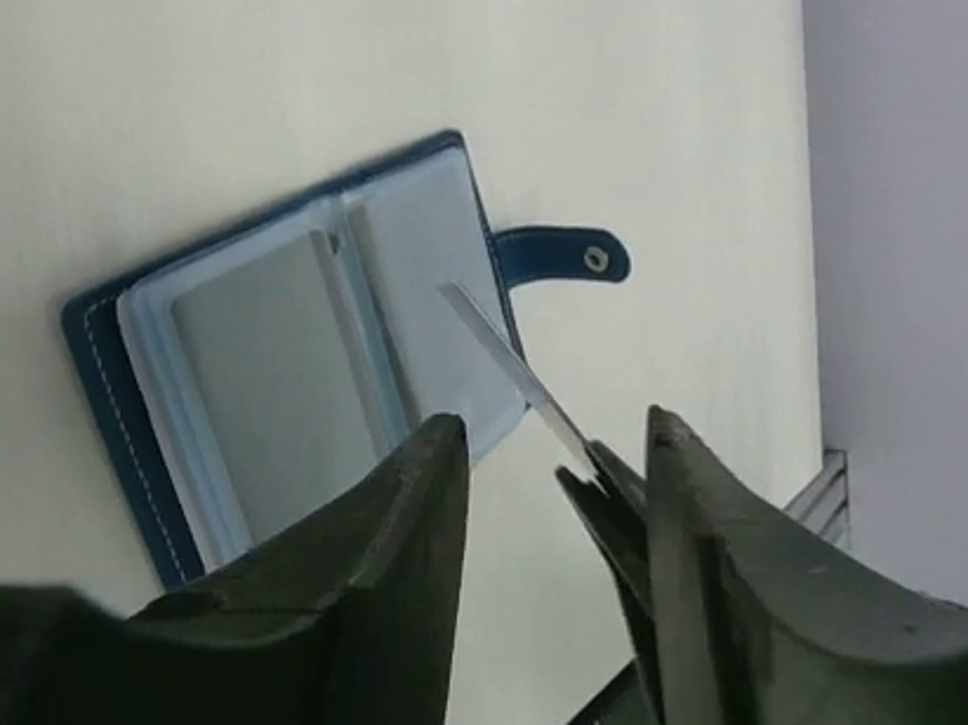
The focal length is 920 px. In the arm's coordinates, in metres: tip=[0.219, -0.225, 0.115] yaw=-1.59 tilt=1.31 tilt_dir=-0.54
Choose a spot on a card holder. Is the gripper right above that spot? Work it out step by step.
Card holder: pixel (260, 361)
Where the gripper would land: (143, 435)
Gap right in the image ≈ 0.029 m
Gap up in the image ≈ 0.019 m
Image right, in the arm's axes = (cos(yaw), sin(yaw)) = (cos(-1.59), sin(-1.59)) = (-0.019, -1.000)
Image up, in the arm's axes = (-sin(yaw), cos(yaw)) = (1.000, -0.019)
Move = gap right × image right + gap up × image up = 0.029 × (-0.019, -1.000) + 0.019 × (1.000, -0.019) = (0.018, -0.029) m
Goal = tip + move = (0.219, -0.225) + (0.018, -0.029) = (0.237, -0.254) m
Distance to move = √(0.018² + (-0.029)²) = 0.034 m
Lined up (within 0.02 m)? 0.034 ≥ 0.02, so no
